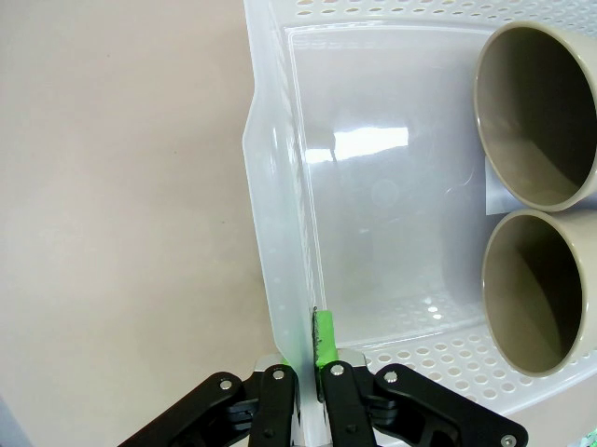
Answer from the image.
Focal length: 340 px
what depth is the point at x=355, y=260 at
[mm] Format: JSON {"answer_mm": 202}
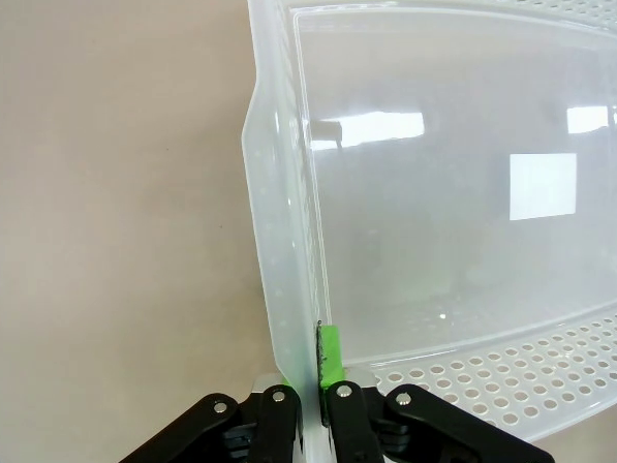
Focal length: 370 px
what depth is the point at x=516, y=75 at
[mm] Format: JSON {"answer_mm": 175}
